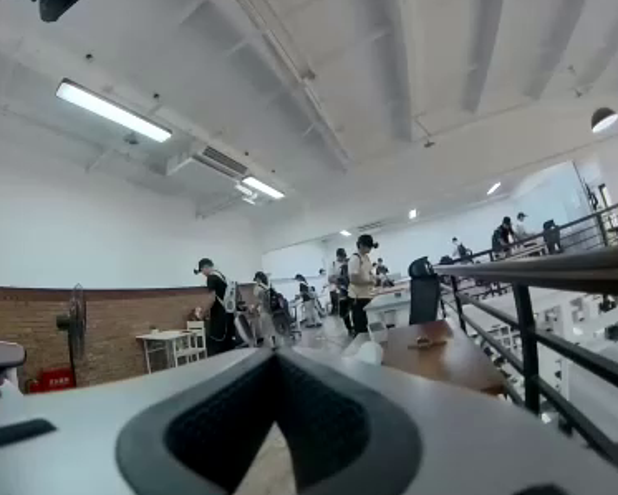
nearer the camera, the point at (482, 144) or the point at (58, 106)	the point at (58, 106)
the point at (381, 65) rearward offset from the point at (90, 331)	0.48 meters
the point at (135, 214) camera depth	3.14 meters
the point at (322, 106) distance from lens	3.07 meters
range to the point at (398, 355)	1.04 meters
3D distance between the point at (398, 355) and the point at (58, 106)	3.59 meters
